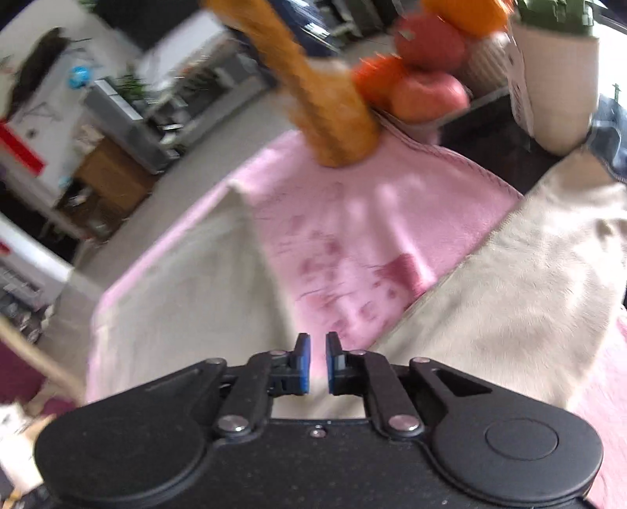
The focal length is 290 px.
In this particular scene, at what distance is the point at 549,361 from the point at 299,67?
12.24 inches

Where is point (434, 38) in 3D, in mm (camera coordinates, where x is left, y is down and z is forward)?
(-121, -245, 217)

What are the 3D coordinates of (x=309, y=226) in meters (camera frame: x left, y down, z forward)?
(0.011, -0.046, 0.298)

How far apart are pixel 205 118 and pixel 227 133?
0.38 m

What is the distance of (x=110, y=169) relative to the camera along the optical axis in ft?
5.31

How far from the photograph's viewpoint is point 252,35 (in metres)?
0.20

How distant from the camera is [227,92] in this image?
1.69 m

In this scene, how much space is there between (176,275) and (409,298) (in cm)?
31.9

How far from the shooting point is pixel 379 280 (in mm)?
228

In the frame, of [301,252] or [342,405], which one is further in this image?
[301,252]

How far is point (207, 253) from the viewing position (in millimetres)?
363

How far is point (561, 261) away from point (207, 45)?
2234 mm

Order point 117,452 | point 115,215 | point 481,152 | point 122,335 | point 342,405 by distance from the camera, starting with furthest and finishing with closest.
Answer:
1. point 115,215
2. point 122,335
3. point 481,152
4. point 342,405
5. point 117,452

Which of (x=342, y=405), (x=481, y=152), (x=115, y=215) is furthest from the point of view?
(x=115, y=215)

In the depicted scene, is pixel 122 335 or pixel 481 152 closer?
pixel 481 152

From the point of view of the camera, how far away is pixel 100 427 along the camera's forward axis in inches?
1.72

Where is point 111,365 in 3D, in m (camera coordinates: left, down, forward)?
(0.339, 0.155, 0.369)

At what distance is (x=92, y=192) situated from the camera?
66.06 inches

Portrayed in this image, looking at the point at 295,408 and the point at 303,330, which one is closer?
the point at 295,408

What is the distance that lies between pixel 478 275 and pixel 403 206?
9.6 cm

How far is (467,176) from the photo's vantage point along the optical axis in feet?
0.76

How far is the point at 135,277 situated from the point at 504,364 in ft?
1.80

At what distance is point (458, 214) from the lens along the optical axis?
0.724 feet
